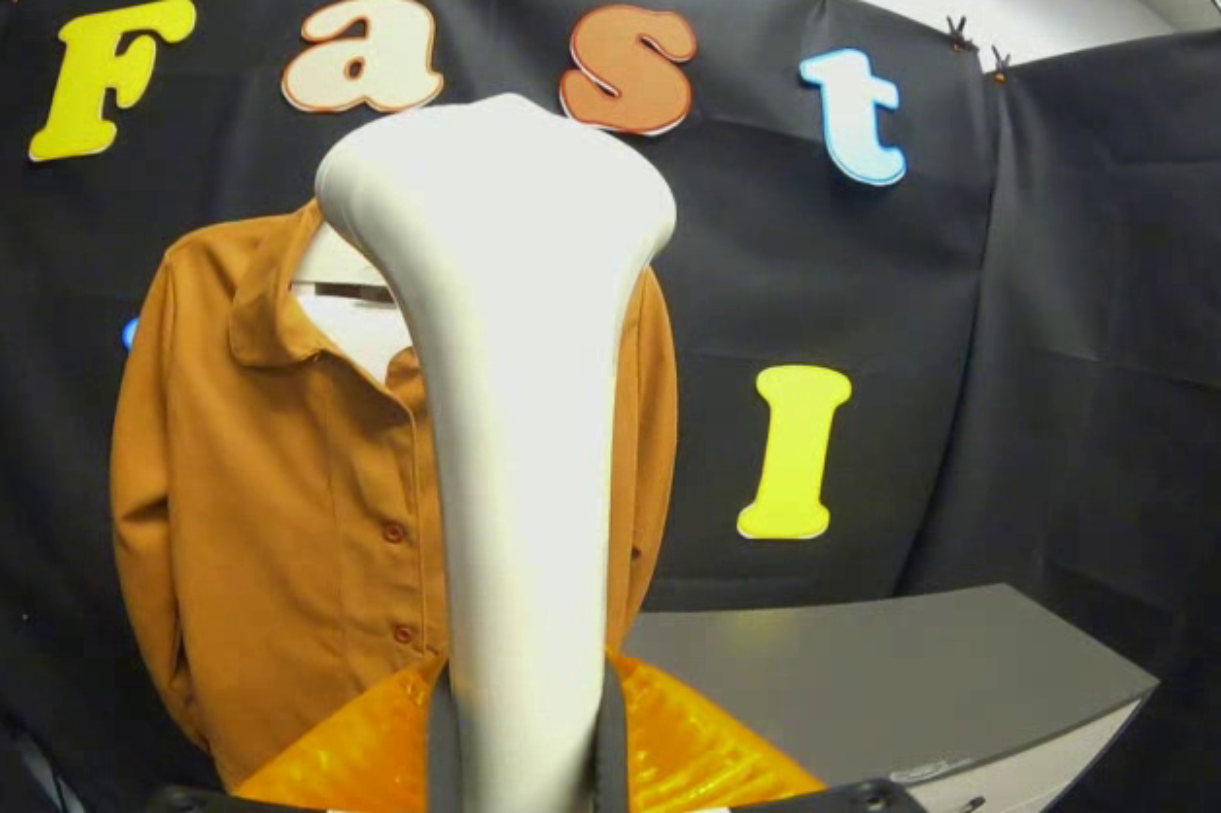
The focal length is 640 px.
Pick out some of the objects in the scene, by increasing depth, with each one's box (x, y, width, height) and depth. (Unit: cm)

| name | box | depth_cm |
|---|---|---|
| brown button-up shirt | [109, 202, 568, 584] | 42.7 |
| white mannequin | [292, 222, 120, 163] | 42.8 |
| blue and white letter | [799, 49, 107, 138] | 83.8 |
| yellow letter | [737, 366, 115, 173] | 90.5 |

